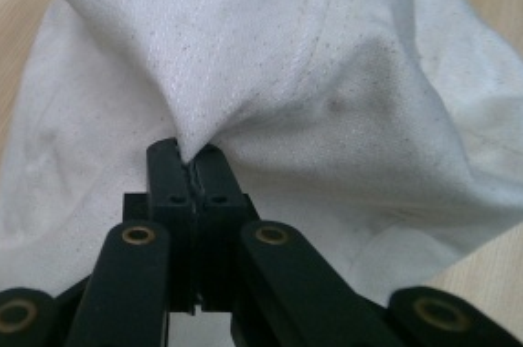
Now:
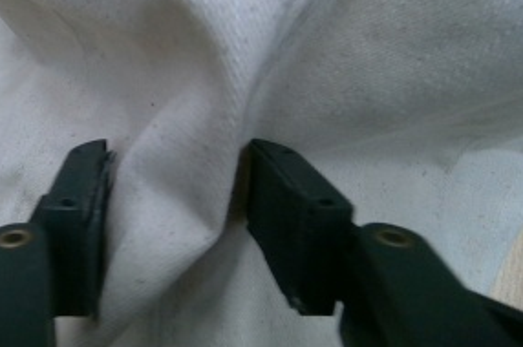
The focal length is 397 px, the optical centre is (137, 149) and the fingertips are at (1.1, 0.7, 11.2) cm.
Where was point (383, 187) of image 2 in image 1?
[319, 232]
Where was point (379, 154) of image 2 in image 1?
[326, 208]
